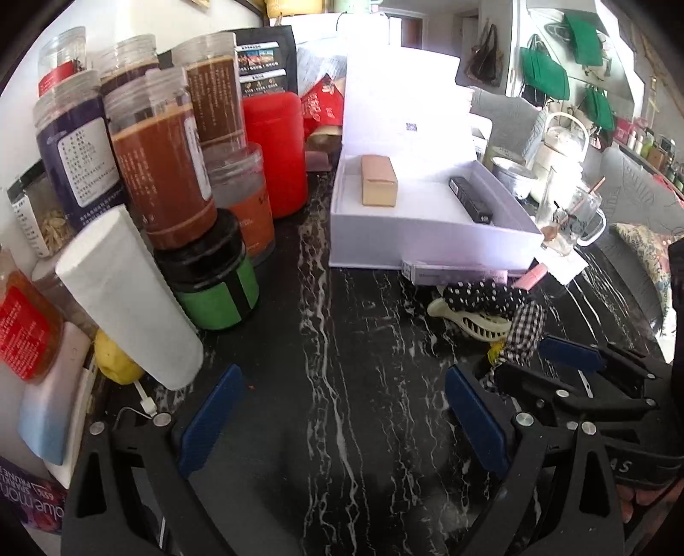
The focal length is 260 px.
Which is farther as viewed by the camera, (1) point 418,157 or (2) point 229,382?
(1) point 418,157

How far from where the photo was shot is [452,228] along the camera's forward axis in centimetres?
21.4

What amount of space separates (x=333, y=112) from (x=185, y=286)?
37.5cm

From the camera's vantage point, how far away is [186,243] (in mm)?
156

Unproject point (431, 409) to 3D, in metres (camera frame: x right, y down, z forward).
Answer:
(0.063, 0.083, 0.161)

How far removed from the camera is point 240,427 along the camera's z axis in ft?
0.498

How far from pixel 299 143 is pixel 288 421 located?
0.285m

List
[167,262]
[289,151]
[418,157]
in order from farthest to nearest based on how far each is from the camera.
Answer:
[418,157]
[289,151]
[167,262]

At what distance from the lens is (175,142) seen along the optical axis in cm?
11.4

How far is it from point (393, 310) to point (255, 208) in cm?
15.4

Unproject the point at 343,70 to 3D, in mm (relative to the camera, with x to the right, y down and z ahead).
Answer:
(5, -470, 418)

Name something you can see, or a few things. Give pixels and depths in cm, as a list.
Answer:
- white tube (128, 295): 10.9 cm
- red canister (274, 154): 25.2 cm
- green-labelled pot (214, 291): 17.4 cm

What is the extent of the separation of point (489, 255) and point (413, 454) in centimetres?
19.6

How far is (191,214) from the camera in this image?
14.9 cm

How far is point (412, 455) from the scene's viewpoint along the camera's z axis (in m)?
0.139

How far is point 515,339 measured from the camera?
5.76 inches

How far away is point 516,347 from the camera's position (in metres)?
0.142

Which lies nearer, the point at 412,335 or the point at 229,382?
the point at 229,382
